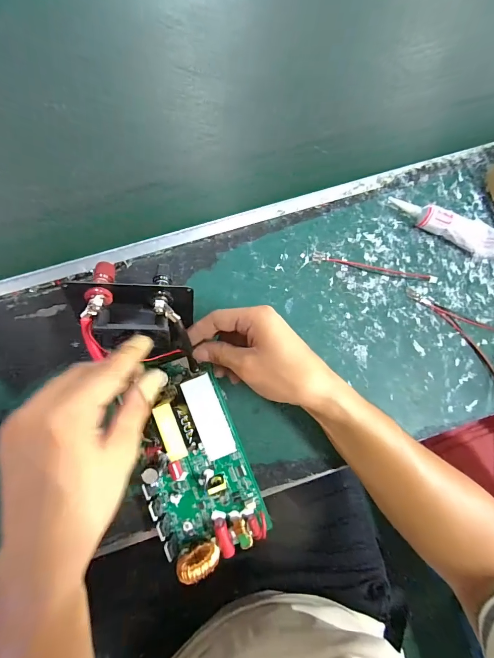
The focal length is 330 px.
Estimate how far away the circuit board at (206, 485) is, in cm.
29.6
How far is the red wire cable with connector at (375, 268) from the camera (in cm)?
35.4
